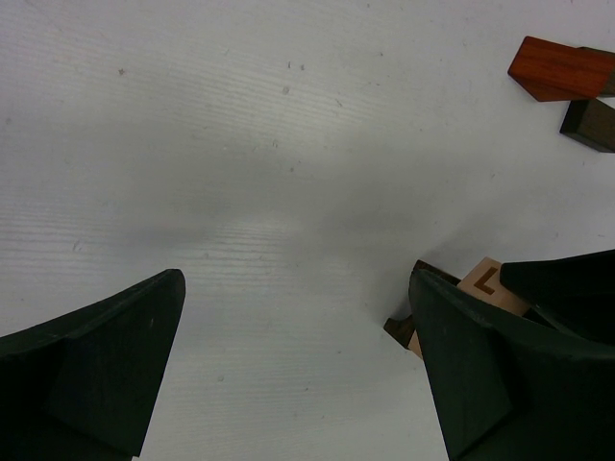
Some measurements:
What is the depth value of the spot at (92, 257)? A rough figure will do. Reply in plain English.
The distance between the lens and the spot at (92, 257) is 20 centimetres.
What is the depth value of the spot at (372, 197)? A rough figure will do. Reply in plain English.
The distance between the lens and the spot at (372, 197) is 25 centimetres.
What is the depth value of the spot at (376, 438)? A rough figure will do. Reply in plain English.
The distance between the lens and the spot at (376, 438) is 31 centimetres.
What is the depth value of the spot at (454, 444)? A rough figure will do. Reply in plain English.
The distance between the lens and the spot at (454, 444) is 11 centimetres.
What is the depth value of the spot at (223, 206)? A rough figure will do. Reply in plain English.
The distance between the lens and the spot at (223, 206) is 22 centimetres.
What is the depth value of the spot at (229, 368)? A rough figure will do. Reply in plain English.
The distance between the lens and the spot at (229, 368) is 25 centimetres.
